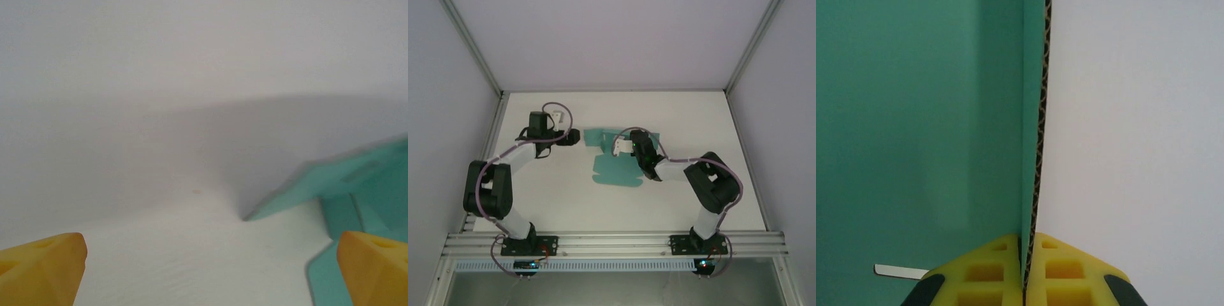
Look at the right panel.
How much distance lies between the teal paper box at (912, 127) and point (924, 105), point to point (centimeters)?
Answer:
It's about 1.0 centimeters.
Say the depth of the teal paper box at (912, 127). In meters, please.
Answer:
Roughly 0.099 meters from the viewpoint.
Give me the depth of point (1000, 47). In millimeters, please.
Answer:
About 93 millimeters from the camera.
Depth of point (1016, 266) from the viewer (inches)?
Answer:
Somewhere near 2.7 inches.
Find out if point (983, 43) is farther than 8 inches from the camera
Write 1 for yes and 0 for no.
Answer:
0
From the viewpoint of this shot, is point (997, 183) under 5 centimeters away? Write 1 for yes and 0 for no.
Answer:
0
